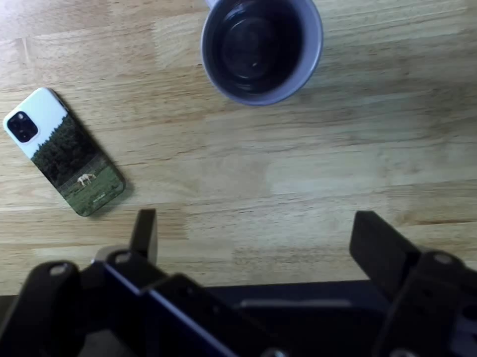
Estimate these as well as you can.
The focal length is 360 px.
Suppose the phone and a cup placed at the exact middle of the image trade positions. Which way does the cup travel, right or left?
Answer:
left
If the mug and the phone got mixed up and traded places, where would the mug sit relative to the phone afterward, right or left?
Answer:
left
